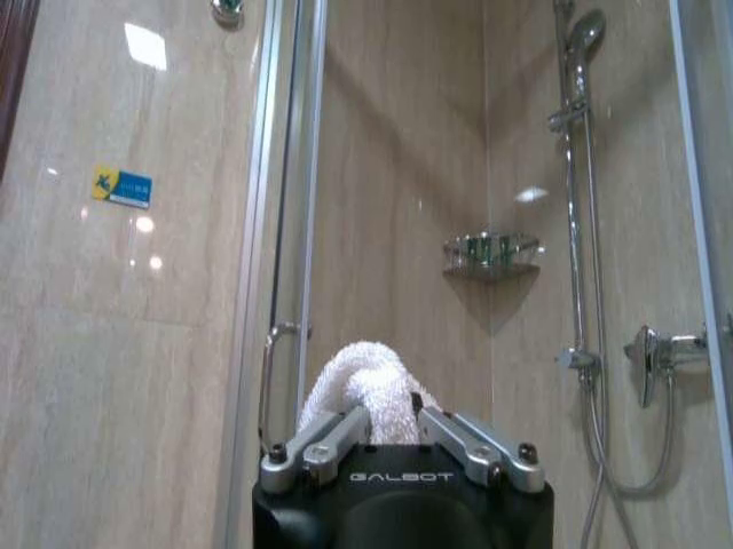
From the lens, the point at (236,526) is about 0.882 metres away.
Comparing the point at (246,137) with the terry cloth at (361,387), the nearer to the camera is the terry cloth at (361,387).
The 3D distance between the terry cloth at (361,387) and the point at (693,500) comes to 0.918 metres.
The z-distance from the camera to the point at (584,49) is 1.103 metres.
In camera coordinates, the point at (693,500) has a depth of 0.754 metres.
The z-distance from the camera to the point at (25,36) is 0.894 metres.
